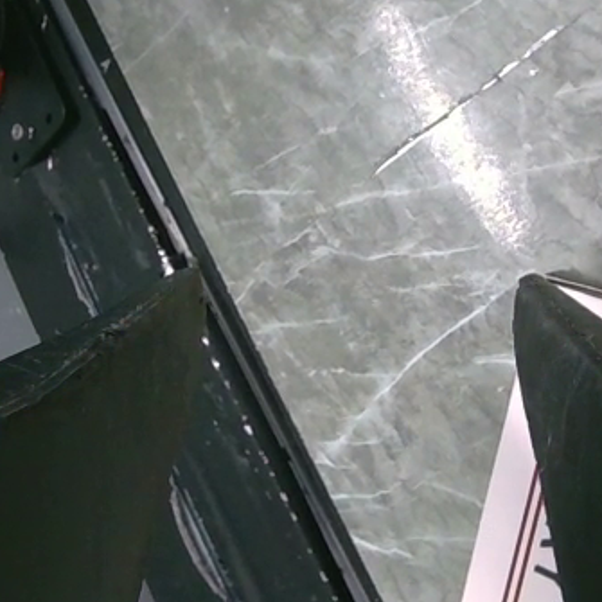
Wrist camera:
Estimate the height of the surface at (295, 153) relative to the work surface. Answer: ~0.0 inches
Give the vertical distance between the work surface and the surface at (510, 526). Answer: ~1.4 inches
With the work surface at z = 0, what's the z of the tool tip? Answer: ~6.4 inches
